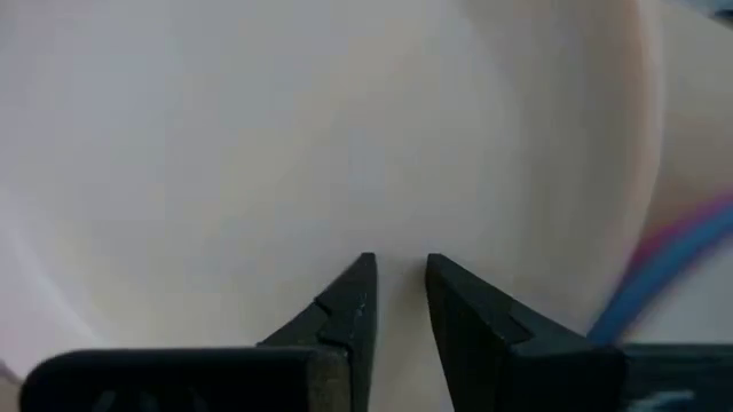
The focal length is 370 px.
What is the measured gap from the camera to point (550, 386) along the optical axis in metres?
0.051

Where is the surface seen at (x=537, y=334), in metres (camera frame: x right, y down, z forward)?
(0.027, 0.021, 0.062)

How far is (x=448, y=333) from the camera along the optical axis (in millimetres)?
89

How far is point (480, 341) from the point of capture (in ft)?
0.238

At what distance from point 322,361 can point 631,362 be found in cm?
3.1

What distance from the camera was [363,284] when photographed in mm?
82

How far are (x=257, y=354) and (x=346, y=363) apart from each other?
0.019 meters

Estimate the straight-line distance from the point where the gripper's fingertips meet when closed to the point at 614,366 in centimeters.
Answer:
7.2

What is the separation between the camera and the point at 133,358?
3.5 centimetres

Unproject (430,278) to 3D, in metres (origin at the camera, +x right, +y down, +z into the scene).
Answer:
(0.016, 0.021, 0.107)

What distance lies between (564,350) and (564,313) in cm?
6.0

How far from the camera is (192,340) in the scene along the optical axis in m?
0.124

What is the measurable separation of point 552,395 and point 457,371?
0.123 feet

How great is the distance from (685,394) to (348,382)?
0.127 ft

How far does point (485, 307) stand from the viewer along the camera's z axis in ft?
0.239

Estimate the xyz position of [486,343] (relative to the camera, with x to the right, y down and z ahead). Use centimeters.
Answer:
(2.1, 2.6, 7.0)

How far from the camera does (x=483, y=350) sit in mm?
71

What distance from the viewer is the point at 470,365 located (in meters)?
0.079

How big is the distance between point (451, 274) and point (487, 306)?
0.019 metres

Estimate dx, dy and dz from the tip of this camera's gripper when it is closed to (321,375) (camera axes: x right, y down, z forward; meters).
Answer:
(-0.016, -0.002, -0.073)
